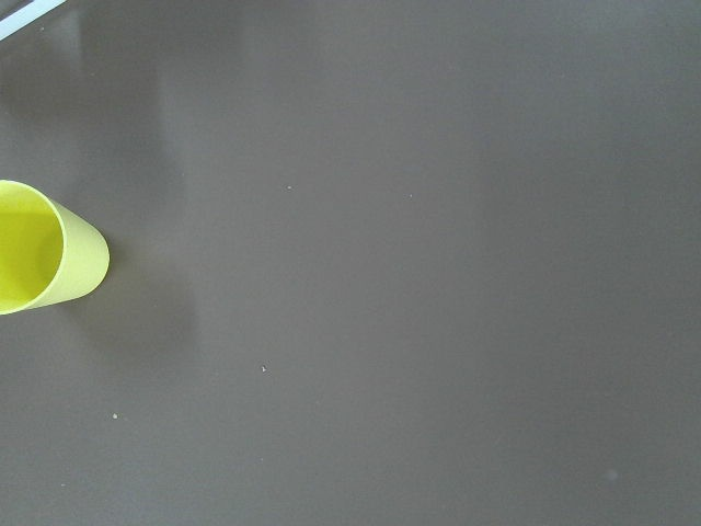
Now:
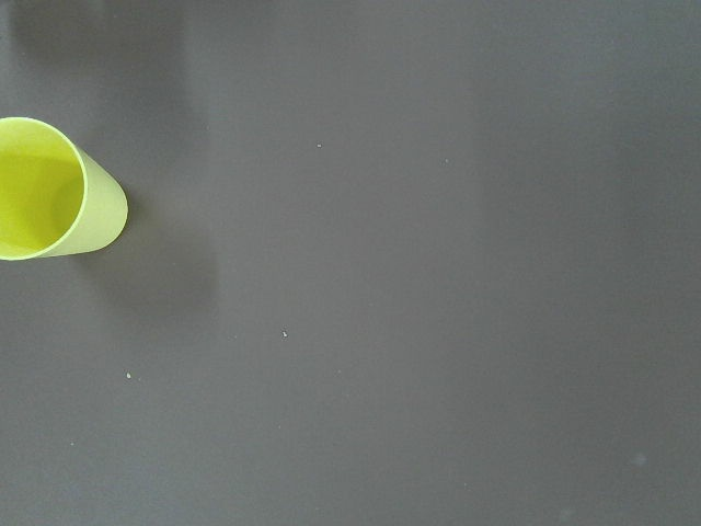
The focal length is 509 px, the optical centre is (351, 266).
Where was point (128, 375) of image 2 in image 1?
[115, 415]
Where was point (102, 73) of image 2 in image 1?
[81, 129]
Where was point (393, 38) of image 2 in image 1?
[356, 83]
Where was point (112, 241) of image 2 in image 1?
[95, 287]
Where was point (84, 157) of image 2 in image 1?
[62, 211]
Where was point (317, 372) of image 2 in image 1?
[296, 404]
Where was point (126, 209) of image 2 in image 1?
[108, 256]
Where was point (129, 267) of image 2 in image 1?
[113, 312]
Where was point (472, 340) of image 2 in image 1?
[444, 366]
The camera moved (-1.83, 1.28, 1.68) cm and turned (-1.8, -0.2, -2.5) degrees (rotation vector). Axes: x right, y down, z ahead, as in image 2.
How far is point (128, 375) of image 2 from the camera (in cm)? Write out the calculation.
In image 1: (115, 415)
Lens distortion: small
With the camera's turn undone = (115, 415) rotated by (1.8, 0.2, 2.5) degrees = (113, 387)
Shift in x = 113 - 128 = -15 px
Pixels from centre = 113 - 351 = -238 px
Depth = (focal length × move right - pixels from centre × move ahead) / shift = (509 × (-1.83) - (-238) × 1.68) / (-15) = (-931.47 - (-399.84)) / (-15) = -531.63 / (-15) = 35.4 cm
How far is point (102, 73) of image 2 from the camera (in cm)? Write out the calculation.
In image 1: (81, 129)
Lens distortion: small
With the camera's turn undone = (81, 129) rotated by (1.8, 0.2, 2.5) degrees = (87, 100)
Shift in y = 100 - 73 = 27 px
Pixels from centre = 100 - 266 = -166 px
Depth = (focal length × move down - pixels from centre × move ahead) / shift = (509 × 1.28 - (-166) × 1.68) / 27 = (651.52 - (-278.88)) / 27 = 930.4 / 27 = 34.5 cm
